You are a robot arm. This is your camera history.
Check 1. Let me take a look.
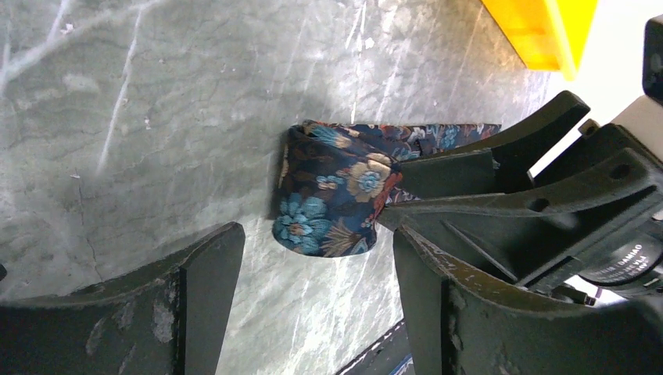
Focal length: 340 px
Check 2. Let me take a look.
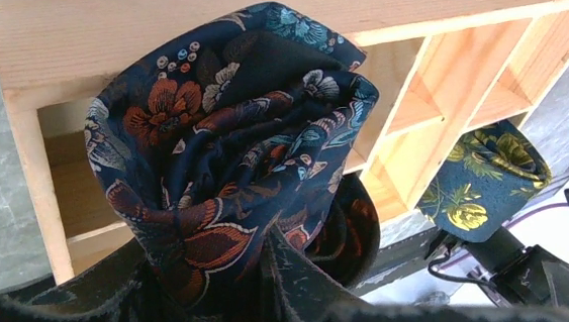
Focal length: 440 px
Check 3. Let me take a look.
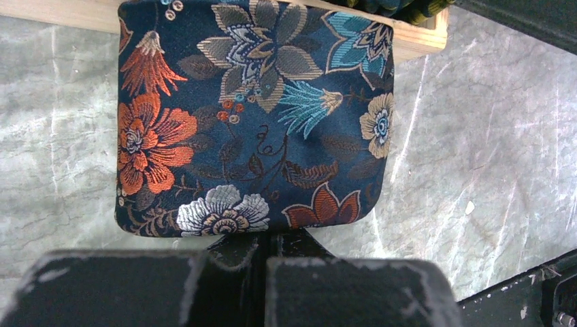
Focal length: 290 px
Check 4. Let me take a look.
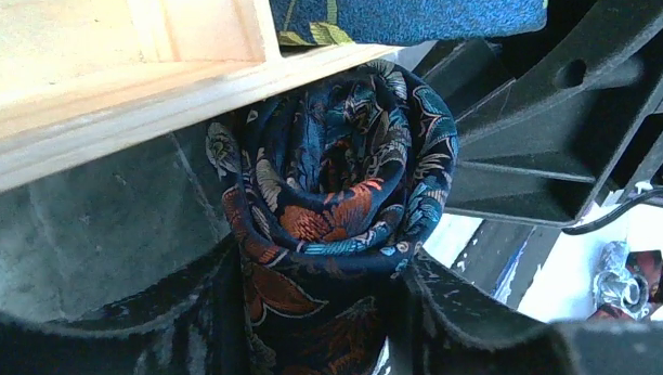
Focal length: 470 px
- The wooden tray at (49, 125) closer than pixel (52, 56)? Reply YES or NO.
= YES
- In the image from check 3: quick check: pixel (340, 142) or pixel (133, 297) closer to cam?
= pixel (133, 297)
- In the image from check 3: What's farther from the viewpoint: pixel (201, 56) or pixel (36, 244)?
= pixel (36, 244)
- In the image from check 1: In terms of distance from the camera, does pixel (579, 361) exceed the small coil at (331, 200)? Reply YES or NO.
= NO
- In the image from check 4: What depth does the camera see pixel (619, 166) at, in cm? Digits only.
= 16.8
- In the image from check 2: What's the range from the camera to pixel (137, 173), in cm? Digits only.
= 9.9
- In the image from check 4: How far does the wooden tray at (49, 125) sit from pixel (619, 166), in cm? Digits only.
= 17.7
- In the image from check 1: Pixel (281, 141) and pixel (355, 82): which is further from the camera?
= pixel (355, 82)
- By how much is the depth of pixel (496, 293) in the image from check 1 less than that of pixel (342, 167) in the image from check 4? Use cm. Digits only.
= 4.4
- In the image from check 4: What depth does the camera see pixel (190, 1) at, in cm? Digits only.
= 10.2
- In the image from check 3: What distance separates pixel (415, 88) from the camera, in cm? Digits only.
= 18.6
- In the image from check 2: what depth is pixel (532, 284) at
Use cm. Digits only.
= 61.0
